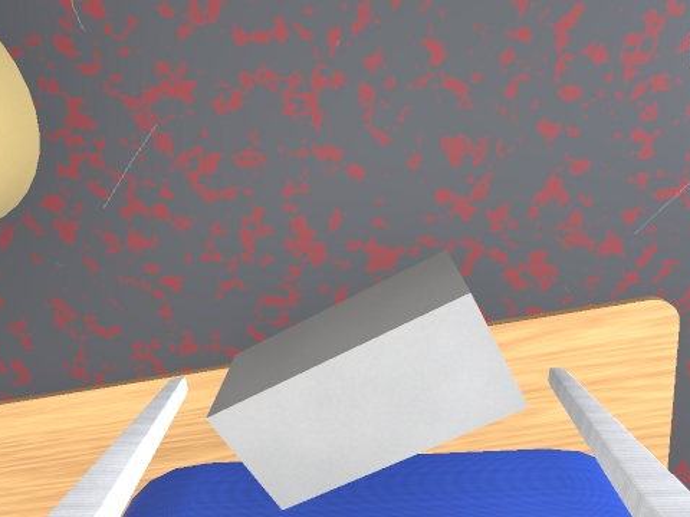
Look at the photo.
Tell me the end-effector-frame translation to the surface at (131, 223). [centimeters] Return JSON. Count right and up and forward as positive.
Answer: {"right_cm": -6.8, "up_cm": 3.8, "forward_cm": 2.2}
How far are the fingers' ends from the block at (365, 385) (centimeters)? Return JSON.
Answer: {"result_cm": 1.2}
